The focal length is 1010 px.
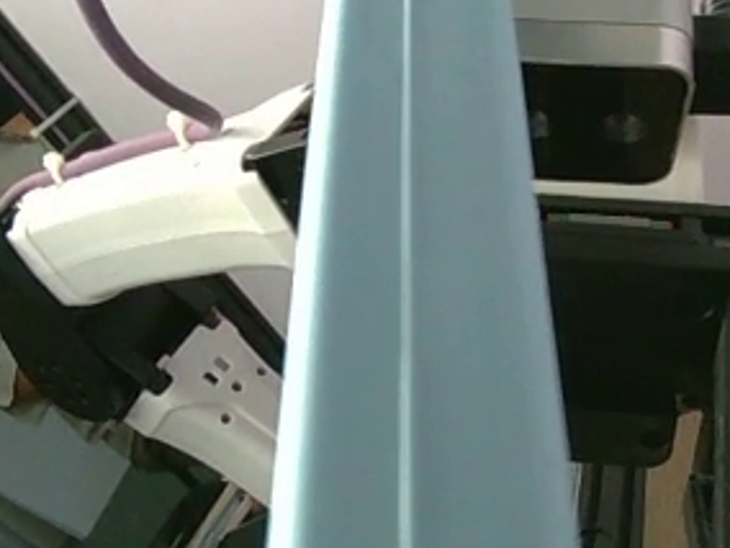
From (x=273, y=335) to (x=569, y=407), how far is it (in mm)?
679

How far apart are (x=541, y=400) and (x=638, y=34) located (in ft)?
0.407

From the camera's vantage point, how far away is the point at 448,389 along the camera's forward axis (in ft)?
0.255

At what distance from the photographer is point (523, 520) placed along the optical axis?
2.76 inches

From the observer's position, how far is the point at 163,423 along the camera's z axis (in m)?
0.542

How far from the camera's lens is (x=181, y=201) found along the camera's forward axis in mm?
417

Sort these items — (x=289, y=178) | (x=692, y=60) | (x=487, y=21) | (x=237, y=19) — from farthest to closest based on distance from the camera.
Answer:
(x=237, y=19), (x=289, y=178), (x=692, y=60), (x=487, y=21)

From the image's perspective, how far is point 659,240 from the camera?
22.2 cm

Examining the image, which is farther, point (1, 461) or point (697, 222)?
point (1, 461)

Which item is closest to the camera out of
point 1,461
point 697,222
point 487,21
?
point 487,21

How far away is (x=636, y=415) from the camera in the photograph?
25.2 cm

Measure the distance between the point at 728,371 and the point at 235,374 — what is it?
382 mm

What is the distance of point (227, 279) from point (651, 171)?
0.713m

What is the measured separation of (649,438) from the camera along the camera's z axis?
0.255m

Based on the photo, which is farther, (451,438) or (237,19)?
(237,19)

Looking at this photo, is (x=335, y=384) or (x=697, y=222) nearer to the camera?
(x=335, y=384)

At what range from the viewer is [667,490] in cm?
72.4

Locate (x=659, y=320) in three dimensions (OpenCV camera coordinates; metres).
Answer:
(0.069, 0.011, 0.229)

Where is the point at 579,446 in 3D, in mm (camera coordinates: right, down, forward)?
(56, 45, 260)

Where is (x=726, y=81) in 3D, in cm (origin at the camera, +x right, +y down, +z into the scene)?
(7.2, -3.9, 19.4)

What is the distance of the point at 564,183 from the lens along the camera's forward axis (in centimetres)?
23.2

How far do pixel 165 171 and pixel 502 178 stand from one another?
1.138ft

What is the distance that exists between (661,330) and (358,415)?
0.557 feet
